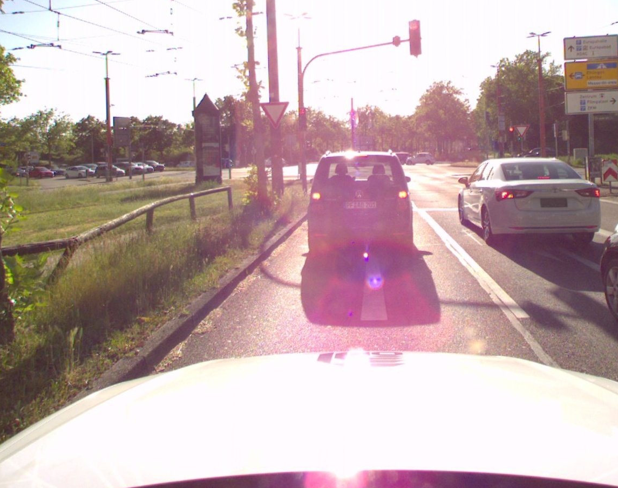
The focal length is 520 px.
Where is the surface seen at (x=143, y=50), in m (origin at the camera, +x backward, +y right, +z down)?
(-22.27, -7.12, -8.22)

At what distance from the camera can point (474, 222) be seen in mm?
11446

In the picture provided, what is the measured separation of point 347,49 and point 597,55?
37.1 feet

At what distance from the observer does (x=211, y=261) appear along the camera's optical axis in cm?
717

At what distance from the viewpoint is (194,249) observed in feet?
23.7

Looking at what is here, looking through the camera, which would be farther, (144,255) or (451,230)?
(451,230)

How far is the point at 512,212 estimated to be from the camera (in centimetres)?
799

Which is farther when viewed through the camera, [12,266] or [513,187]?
[513,187]

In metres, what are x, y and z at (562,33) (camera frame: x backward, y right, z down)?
(-20.18, 10.68, -8.64)

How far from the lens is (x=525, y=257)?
25.1 feet

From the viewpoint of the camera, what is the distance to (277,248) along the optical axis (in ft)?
29.1

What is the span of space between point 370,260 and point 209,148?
24.2 m

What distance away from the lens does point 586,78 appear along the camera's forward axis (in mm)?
20358

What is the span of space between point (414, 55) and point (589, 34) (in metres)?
9.90

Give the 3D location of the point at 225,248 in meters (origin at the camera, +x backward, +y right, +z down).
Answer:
(-8.01, -1.20, 0.04)

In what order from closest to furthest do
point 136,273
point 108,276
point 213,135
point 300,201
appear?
1. point 108,276
2. point 136,273
3. point 300,201
4. point 213,135

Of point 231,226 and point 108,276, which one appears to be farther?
point 231,226

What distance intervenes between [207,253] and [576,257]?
531 centimetres

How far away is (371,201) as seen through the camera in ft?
26.5

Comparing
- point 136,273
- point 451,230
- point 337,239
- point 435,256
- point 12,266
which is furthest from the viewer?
point 451,230

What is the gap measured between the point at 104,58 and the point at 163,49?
33.3 metres

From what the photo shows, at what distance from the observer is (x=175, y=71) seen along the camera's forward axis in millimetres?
21883

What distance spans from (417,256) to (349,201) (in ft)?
4.36
